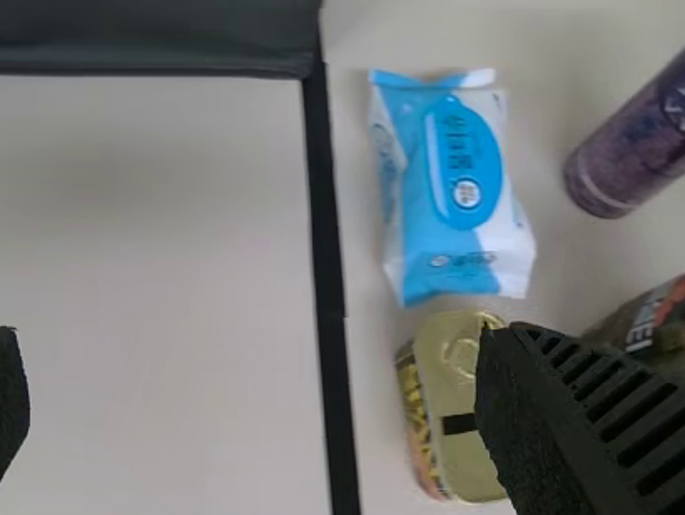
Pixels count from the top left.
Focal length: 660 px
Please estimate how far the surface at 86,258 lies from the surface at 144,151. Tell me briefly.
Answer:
Roughly 79 mm in a straight line.
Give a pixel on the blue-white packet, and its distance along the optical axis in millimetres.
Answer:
451,186, 379 mm
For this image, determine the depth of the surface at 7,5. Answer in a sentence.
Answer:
That's 369 mm.
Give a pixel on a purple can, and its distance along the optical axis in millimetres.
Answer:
674,121, 364 mm
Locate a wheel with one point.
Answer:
No wheel in view, so I can't say.
